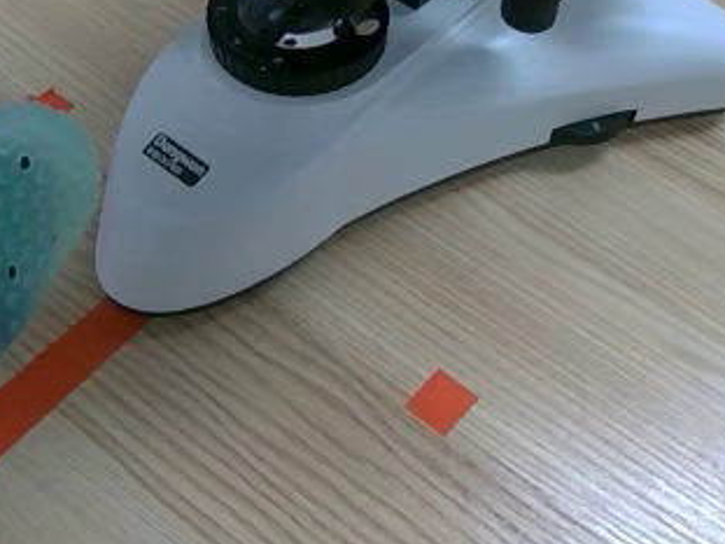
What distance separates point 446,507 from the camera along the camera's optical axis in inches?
12.77

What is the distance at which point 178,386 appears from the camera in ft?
1.137

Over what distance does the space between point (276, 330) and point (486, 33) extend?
140mm

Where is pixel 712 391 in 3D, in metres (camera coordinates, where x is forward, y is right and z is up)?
(0.347, 0.135, -0.047)

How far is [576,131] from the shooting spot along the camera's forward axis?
385 mm

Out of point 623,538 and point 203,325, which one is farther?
point 203,325

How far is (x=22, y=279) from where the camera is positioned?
111 mm

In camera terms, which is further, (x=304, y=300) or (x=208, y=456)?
(x=304, y=300)

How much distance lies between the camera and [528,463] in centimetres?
33.2

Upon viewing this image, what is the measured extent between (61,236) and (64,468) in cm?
23.4

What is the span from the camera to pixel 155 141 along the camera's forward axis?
1.088 ft

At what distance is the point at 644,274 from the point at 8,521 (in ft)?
0.807

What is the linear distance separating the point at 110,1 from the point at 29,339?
0.584ft

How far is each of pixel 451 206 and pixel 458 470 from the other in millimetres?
113

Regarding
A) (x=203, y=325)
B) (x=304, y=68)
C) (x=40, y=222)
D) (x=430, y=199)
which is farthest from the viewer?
(x=430, y=199)

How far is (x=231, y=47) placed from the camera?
0.321m

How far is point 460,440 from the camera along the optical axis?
337 mm

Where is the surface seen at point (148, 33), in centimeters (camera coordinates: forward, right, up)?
(43.6, -10.0, 11.2)

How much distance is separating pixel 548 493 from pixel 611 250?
10.9 cm

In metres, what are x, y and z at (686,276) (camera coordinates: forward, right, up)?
(0.373, 0.136, -0.003)

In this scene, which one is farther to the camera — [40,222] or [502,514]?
[502,514]

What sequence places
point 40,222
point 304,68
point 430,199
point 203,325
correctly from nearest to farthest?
point 40,222 → point 304,68 → point 203,325 → point 430,199

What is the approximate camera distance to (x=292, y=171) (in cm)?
32.3
